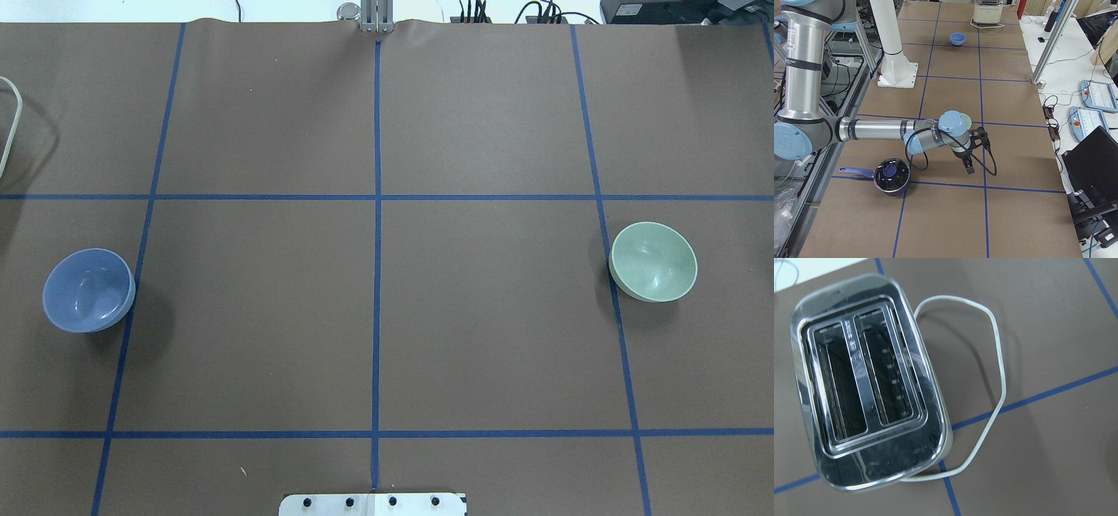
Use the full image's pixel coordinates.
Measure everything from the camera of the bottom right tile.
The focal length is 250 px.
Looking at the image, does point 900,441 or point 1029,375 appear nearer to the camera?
point 900,441

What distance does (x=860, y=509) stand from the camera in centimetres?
43.9

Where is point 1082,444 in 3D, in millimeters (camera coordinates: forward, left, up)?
(433, -233, -99)

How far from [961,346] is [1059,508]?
0.330m

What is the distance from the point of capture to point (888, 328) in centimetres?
31.2

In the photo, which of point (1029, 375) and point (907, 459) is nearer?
point (907, 459)

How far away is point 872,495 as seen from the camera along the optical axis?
443 millimetres

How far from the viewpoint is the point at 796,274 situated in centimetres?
56.9

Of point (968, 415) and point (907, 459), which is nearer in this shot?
point (907, 459)

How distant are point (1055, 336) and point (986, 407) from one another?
0.625ft

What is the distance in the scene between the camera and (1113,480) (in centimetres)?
41.5

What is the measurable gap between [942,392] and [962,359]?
0.246ft

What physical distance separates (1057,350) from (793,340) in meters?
0.431

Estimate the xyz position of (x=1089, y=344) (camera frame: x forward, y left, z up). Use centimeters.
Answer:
(47.2, -26.9, 7.9)

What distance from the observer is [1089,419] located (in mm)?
441

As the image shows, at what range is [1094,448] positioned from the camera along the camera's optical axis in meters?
0.429

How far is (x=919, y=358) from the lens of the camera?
29.7 centimetres
